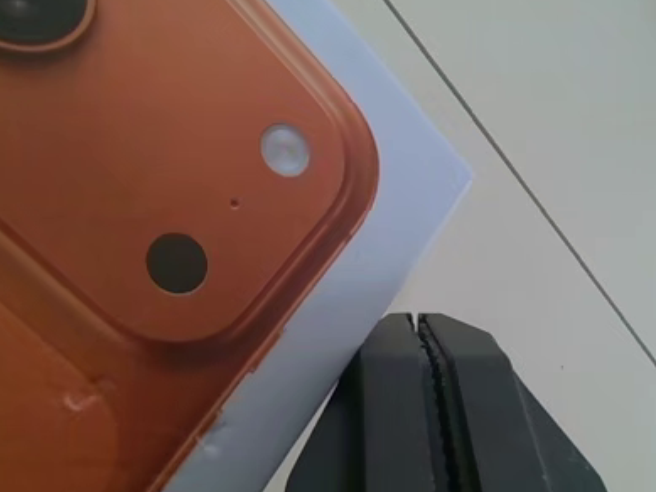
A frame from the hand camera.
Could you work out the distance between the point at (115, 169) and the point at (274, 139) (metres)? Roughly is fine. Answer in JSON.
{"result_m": 0.02}
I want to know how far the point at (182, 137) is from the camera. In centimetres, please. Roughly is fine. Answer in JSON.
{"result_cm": 8}
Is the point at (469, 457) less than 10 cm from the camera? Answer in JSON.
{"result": true}
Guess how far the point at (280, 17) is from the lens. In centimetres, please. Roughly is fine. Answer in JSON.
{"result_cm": 9}
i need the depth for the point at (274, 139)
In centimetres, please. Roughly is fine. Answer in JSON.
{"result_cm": 9}
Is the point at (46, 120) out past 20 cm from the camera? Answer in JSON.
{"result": false}
